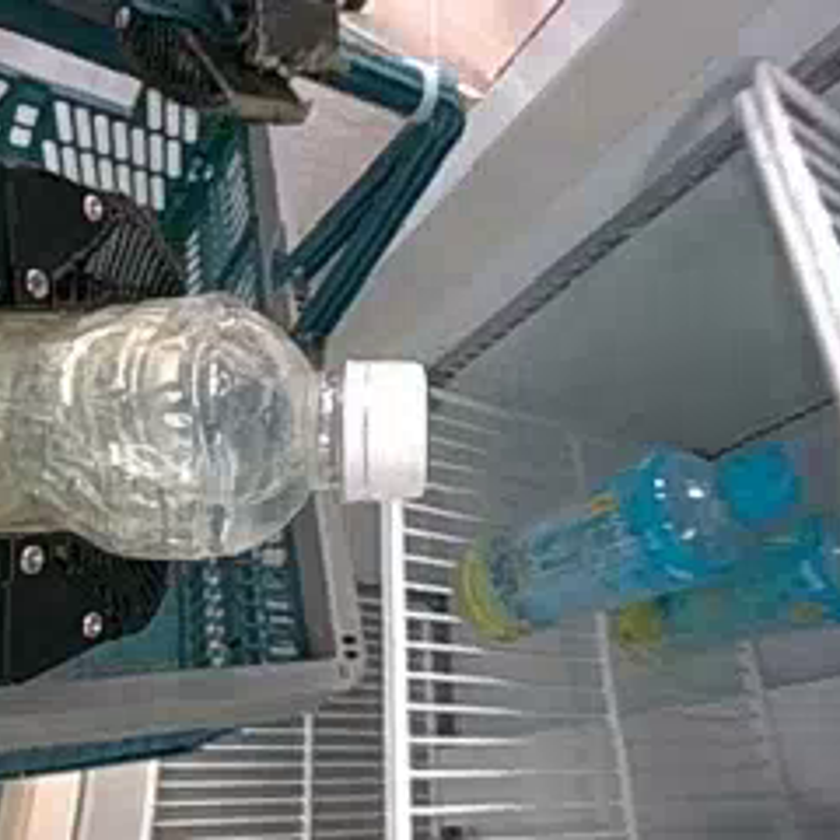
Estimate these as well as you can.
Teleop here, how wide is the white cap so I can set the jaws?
1.7 centimeters
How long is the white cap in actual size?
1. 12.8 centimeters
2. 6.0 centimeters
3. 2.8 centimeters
3. 2.8 centimeters
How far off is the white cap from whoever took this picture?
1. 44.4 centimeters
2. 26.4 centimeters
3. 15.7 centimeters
3. 15.7 centimeters
